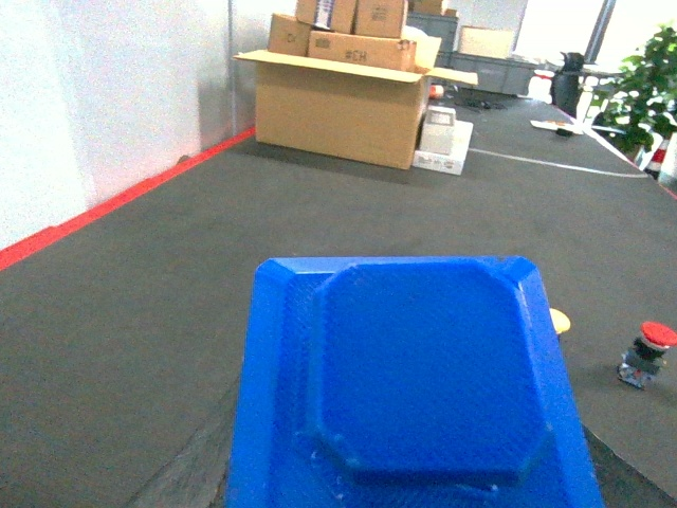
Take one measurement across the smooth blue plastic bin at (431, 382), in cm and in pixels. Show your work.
True size ≈ 5.1 cm
Edges: (240, 382), (568, 382)
Size in the image = 568 - 240 = 328 px
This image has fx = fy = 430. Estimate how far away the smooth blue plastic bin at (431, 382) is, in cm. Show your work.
Distance from the camera = focal length × true size / size in the image = 430 × 5.1 / 328 = 6.7 cm
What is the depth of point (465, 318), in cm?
6.6
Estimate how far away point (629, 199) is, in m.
1.21
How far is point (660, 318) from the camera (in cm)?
68.2
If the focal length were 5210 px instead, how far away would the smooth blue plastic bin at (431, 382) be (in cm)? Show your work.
Distance from the camera = focal length × true size / size in the image = 5210 × 5.1 / 328 = 81.0 cm
